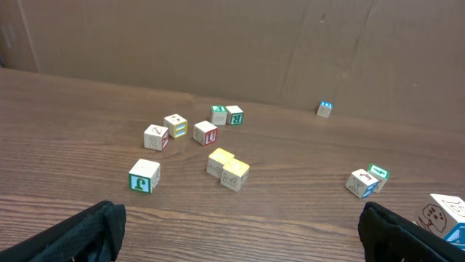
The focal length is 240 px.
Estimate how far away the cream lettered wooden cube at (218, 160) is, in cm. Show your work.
Actual size ≈ 4.1 cm
Edges: (210, 174), (225, 151)
Apparent size = √((225 - 210)² + (174 - 151)²) = 27 px
Distance from the camera = focal length · actual size / apparent size = 240 · 4.1 / 27 = 36.4 cm
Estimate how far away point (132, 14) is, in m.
0.53
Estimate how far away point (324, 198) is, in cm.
35.4
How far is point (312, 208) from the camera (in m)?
0.33
